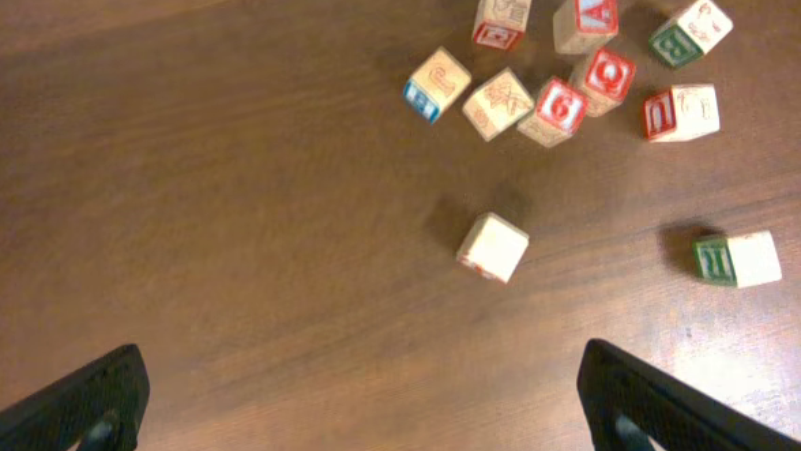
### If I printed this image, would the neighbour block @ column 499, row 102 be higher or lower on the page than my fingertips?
Higher.

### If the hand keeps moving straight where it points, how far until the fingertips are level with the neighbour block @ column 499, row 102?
9.1 in.

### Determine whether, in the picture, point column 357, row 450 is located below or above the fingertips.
Below.

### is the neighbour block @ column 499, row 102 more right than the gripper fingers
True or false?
True.

